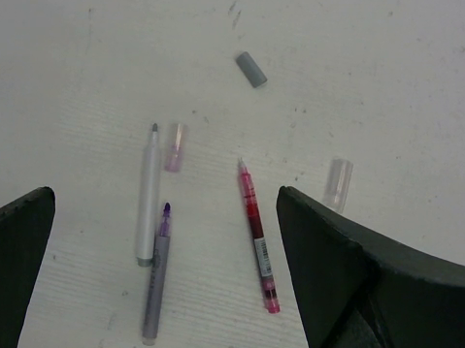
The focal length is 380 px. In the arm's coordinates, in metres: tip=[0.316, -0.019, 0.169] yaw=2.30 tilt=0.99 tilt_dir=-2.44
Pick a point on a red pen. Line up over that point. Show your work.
Red pen: pixel (268, 285)
Where the gripper would land: (168, 190)
Gap right in the picture ~ 0.079 m
Gap up in the picture ~ -0.073 m
Picture right, in the arm's axes = (cos(yaw), sin(yaw)) = (cos(2.30), sin(2.30)) = (-0.666, 0.746)
Picture up, in the arm's axes = (-sin(yaw), cos(yaw)) = (-0.746, -0.666)
Move = gap right * picture right + gap up * picture up = 0.079 * (-0.666, 0.746) + (-0.073) * (-0.746, -0.666) = (0.002, 0.108) m
Goal = tip + move = (0.316, -0.019) + (0.002, 0.108) = (0.318, 0.089) m
Distance to move = sqrt(0.002**2 + 0.108**2) = 0.108 m
Already lined up (within 0.02 m)? 0.108 >= 0.02, so no
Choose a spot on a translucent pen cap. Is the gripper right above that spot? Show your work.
Translucent pen cap: pixel (178, 133)
Where the gripper would land: (168, 190)
Gap right in the picture ~ 0.008 m
Gap up in the picture ~ 0.046 m
Picture right, in the arm's axes = (cos(yaw), sin(yaw)) = (cos(2.30), sin(2.30)) = (-0.666, 0.746)
Picture up, in the arm's axes = (-sin(yaw), cos(yaw)) = (-0.746, -0.666)
Move = gap right * picture right + gap up * picture up = 0.008 * (-0.666, 0.746) + 0.046 * (-0.746, -0.666) = (-0.040, -0.025) m
Goal = tip + move = (0.316, -0.019) + (-0.040, -0.025) = (0.276, -0.044) m
Distance to move = sqrt((-0.040)**2 + (-0.025)**2) = 0.047 m
Lined up (within 0.02 m)? 0.047 >= 0.02, so no
